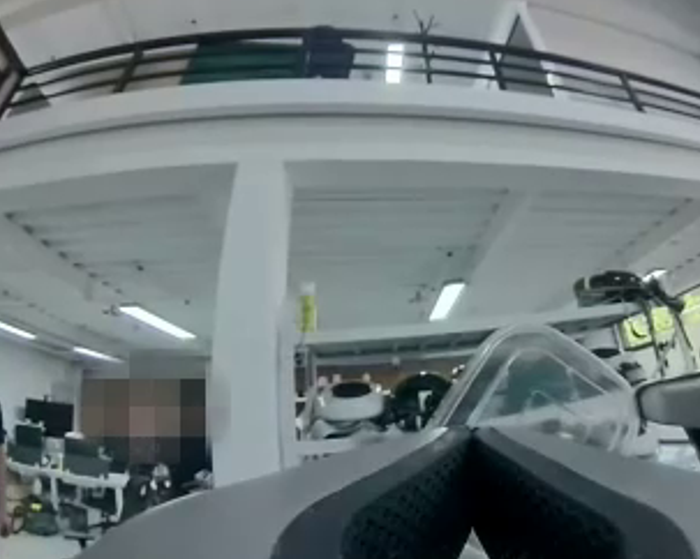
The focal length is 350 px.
If you measured from the camera, would the surface at (576, 135) or the surface at (560, 40) be closer? Answer in a sentence. The surface at (576, 135) is closer.
Please tell me the depth of the surface at (687, 142) as seen from the camera. Give it in m. Roughly is fine. Tell me briefly. Around 1.6 m.
Depth of the surface at (451, 70) from the viewer? Give it in m. Roughly is fine. Answer in a sentence. I'd say 2.2 m.
